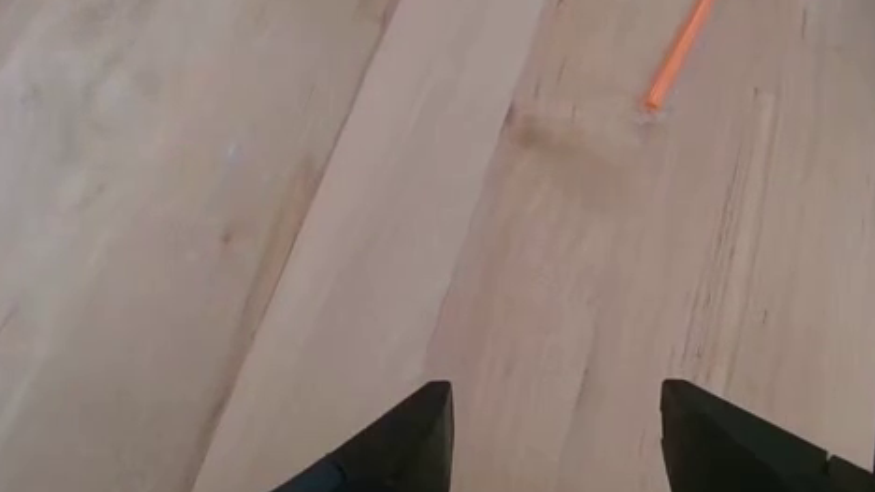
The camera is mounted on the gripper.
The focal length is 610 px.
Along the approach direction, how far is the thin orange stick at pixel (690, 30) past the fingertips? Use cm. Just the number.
15.1

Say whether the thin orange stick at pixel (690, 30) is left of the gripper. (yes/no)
no

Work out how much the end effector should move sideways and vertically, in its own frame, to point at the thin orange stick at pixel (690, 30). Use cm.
right 5.9, up 7.6

